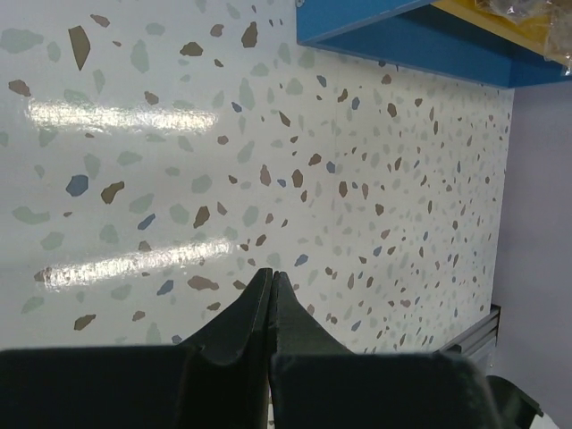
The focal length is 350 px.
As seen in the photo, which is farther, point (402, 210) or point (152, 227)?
point (402, 210)

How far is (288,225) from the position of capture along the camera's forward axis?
361 mm

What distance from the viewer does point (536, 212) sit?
0.706 metres

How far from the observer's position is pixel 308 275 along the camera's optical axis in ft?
1.282

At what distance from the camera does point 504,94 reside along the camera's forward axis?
656 millimetres

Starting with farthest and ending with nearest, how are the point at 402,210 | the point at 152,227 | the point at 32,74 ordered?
1. the point at 402,210
2. the point at 152,227
3. the point at 32,74

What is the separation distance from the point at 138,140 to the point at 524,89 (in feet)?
2.490

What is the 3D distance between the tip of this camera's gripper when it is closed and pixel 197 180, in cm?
16.8

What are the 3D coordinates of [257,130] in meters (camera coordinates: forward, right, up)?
(0.321, -0.031, 0.080)

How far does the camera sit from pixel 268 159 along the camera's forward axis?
333 millimetres

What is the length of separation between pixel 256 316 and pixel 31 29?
23.5cm

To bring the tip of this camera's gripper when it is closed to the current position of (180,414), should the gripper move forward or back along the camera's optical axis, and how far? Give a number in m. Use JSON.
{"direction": "back", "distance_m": 0.116}

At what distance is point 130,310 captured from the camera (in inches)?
10.68

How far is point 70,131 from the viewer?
9.01 inches

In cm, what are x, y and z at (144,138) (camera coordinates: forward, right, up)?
(25.9, -11.0, 5.9)

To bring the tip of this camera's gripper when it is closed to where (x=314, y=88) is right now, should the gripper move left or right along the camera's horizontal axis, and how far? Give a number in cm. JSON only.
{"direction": "right", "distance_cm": 3.1}

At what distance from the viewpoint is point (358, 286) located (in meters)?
0.451

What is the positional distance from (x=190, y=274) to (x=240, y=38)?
207 mm

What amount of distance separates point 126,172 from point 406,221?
0.379m

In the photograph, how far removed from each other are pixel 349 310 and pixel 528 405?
0.309m

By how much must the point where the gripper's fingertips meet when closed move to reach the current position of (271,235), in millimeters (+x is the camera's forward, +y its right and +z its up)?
(200, -12, 6)

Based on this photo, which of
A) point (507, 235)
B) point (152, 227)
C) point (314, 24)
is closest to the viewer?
point (152, 227)

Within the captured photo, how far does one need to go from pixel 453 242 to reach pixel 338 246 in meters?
0.298

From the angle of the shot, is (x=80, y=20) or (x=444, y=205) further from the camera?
(x=444, y=205)

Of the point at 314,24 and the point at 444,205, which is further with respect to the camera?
the point at 444,205

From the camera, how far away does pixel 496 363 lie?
80.5 cm

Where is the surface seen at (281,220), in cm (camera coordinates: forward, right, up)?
(35.4, -1.0, -0.3)
